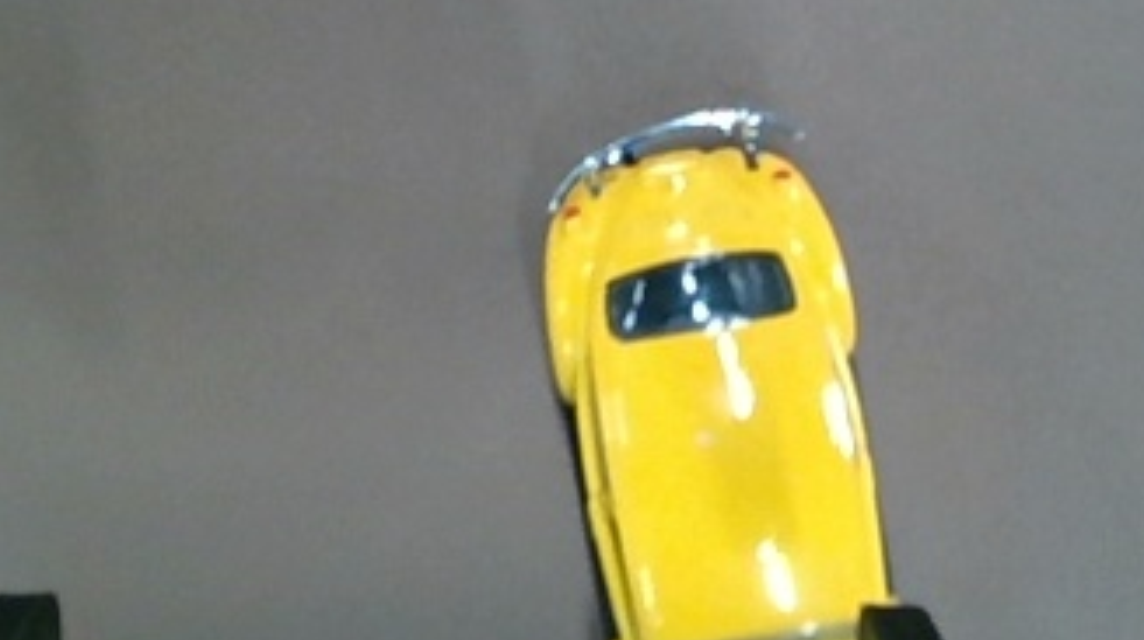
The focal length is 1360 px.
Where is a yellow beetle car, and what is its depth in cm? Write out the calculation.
Location: (697, 274)
Opposite edges: (584, 502), (867, 456)
Apparent size = sqrt((867 - 584)^2 + (502 - 456)^2) = 287 px
Physical size ≈ 4.1 cm
Depth = focal length * physical size / apparent size = 1360 * 4.1 / 287 = 19.4 cm
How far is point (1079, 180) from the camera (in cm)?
21.6
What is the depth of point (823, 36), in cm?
21.8
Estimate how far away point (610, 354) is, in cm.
19.4
